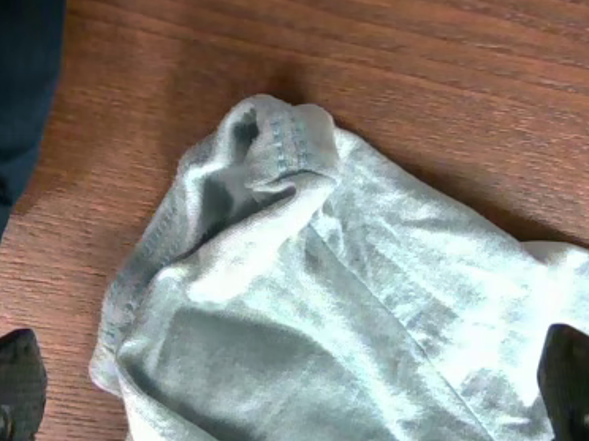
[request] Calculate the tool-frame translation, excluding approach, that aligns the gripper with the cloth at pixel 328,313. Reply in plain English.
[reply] In gripper coordinates, pointing the fingers straight at the cloth at pixel 328,313 calls for a shift of 1.0 centimetres right and 3.8 centimetres down.
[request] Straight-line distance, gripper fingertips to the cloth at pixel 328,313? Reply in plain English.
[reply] Right now, the cloth at pixel 328,313 is 6.6 centimetres from the gripper tips.
